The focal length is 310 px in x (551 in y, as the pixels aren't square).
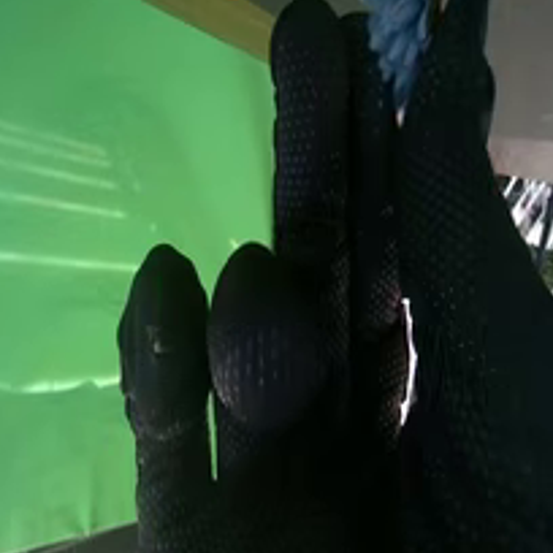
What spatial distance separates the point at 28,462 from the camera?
1.07 meters

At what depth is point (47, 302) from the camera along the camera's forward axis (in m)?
1.01

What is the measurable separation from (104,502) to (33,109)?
85.7cm

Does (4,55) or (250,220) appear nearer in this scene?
(4,55)

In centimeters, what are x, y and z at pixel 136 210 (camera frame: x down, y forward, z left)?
(-13.1, 107.0, 49.1)

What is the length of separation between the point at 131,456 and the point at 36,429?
0.33 metres

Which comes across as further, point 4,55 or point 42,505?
point 42,505

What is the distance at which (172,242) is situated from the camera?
45.20 inches

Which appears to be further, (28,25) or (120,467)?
(120,467)

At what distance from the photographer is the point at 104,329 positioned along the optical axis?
1.10 metres

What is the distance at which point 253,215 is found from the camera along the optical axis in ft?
4.12

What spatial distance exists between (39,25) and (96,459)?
86.0cm

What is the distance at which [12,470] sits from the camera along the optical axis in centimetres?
104.8

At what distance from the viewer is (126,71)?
3.198 ft

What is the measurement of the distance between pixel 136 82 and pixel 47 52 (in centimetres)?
24.0

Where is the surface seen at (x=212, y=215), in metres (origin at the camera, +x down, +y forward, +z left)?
(-0.133, 1.188, 0.247)

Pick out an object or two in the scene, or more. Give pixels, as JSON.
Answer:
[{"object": "blue flower", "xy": [397, 36]}]

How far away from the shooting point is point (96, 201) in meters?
1.01
